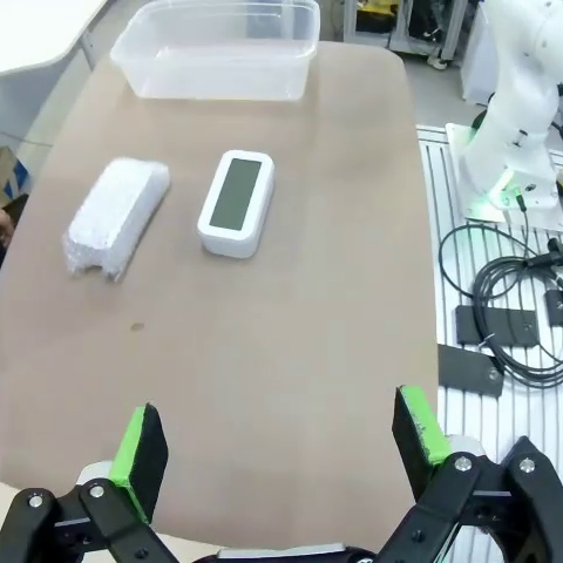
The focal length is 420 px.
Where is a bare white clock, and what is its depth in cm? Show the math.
Position in the image: (237, 202)
Edges: (208, 195), (266, 210)
Size in the image = √((266 - 208)² + (210 - 195)²) = 60 px
Real size ≈ 7.4 cm
Distance from the camera = focal length · real size / size in the image = 420 · 7.4 / 60 = 51.8 cm
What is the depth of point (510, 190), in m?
0.649
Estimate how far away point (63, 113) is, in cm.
203.9
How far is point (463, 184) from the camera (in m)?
0.712
